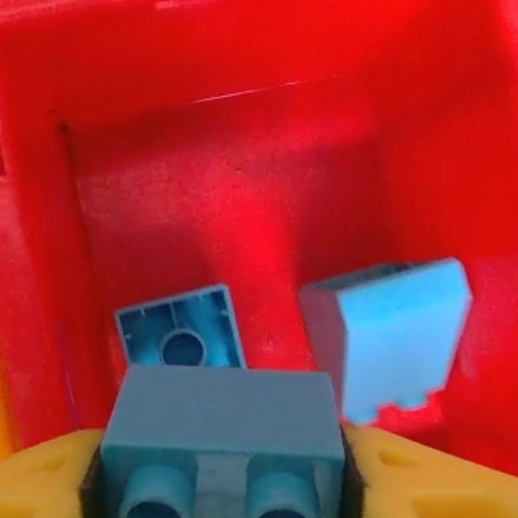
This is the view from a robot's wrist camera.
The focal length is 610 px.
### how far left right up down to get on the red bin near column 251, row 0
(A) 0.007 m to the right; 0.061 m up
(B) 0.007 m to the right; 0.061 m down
(A)

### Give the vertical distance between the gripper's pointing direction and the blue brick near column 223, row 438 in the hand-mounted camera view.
0.013 m up.

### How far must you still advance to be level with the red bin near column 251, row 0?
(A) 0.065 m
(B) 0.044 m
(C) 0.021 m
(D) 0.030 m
(A)

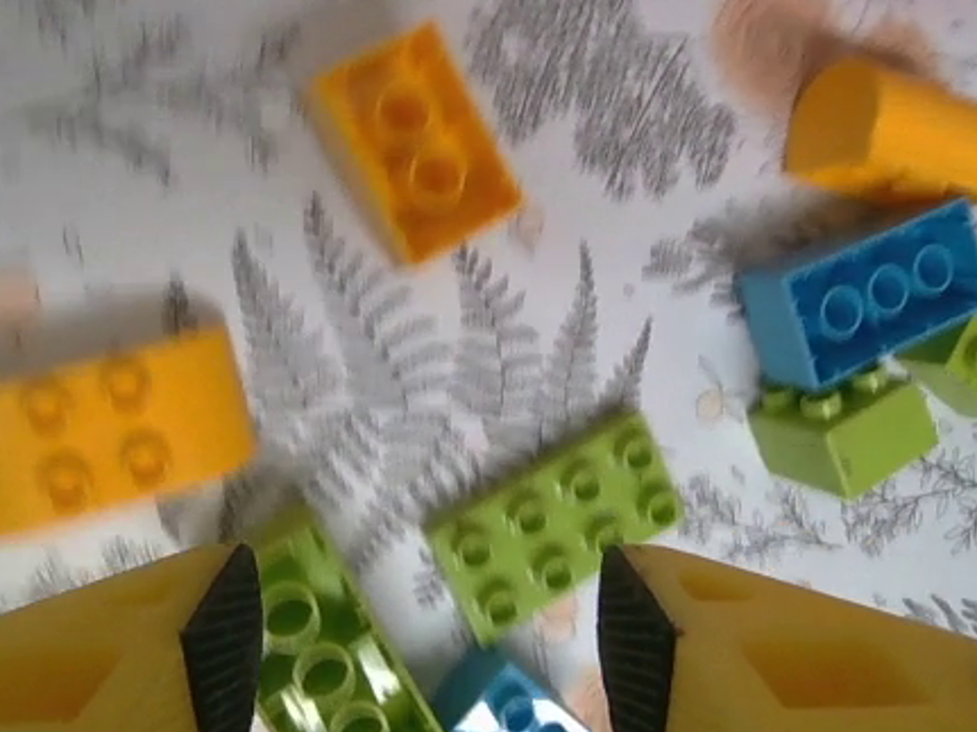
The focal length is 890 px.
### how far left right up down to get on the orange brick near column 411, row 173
0.003 m to the left; 0.004 m up.

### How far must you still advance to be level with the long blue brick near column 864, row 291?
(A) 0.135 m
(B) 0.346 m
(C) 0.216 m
(A)

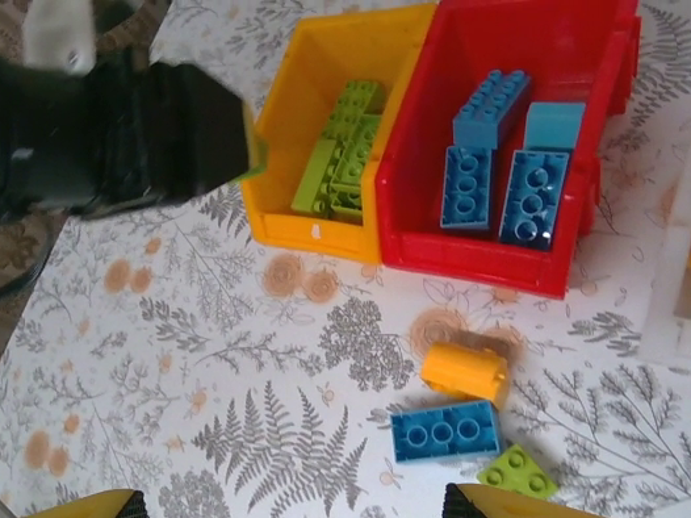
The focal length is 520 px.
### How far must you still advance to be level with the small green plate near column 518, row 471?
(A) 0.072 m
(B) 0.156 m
(B)

